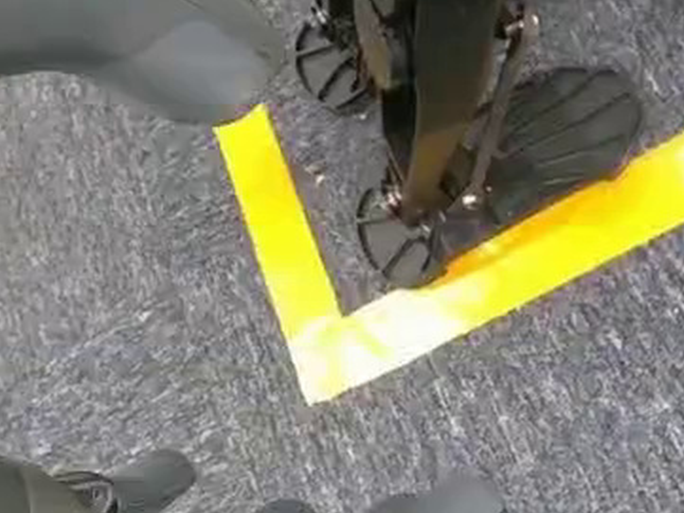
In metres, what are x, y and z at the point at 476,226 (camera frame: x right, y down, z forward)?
(0.103, -0.023, 0.652)

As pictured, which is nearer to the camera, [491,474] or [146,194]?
[491,474]

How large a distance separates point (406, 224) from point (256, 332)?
0.18m

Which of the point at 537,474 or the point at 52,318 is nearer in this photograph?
the point at 537,474

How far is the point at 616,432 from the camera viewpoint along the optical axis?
583 millimetres

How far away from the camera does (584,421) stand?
1.952ft

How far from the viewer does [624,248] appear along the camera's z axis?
0.61 m

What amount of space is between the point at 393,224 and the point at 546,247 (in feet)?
0.39

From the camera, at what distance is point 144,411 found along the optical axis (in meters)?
0.78

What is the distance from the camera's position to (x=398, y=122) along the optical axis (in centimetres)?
53.0

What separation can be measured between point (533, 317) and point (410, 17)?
293 mm

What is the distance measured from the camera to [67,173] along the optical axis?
90.5cm

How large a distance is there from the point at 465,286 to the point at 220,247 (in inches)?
9.80

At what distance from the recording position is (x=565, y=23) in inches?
26.16

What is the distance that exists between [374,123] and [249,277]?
0.18m

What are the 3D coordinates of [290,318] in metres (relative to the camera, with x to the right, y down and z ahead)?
(-0.047, 0.056, 0.728)

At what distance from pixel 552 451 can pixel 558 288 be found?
0.12 meters

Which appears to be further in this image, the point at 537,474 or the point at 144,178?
the point at 144,178

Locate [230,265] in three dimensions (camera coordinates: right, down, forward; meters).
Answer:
(-0.107, 0.009, 0.772)

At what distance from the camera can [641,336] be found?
59.0 cm

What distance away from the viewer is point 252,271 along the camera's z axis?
2.488ft
